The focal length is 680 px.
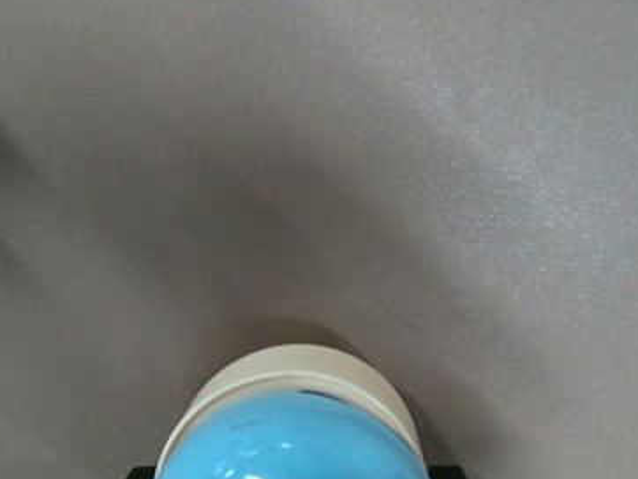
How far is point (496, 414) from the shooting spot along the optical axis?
156 millimetres

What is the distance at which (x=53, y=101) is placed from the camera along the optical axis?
15.4 centimetres

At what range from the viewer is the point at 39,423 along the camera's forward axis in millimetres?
163

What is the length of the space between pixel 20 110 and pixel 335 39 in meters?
0.072

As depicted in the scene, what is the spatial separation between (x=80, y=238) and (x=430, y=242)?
0.080 m

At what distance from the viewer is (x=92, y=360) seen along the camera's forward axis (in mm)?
160

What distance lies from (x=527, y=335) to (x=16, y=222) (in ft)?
0.392

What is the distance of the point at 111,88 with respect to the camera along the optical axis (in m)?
0.153

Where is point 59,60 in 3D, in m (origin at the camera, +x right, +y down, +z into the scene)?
(-0.057, -0.040, 0.152)

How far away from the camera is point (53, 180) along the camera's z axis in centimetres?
15.6

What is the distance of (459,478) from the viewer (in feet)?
0.472

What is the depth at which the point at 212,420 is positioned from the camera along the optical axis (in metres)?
0.123

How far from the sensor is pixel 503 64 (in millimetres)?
147

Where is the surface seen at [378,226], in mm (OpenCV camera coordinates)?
(13, -3, 153)

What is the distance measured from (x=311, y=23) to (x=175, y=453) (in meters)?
0.092

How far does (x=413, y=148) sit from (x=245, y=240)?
4.3 centimetres

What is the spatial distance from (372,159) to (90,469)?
0.099 m

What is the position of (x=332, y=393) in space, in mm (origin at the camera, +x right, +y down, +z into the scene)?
(3, 30, 134)
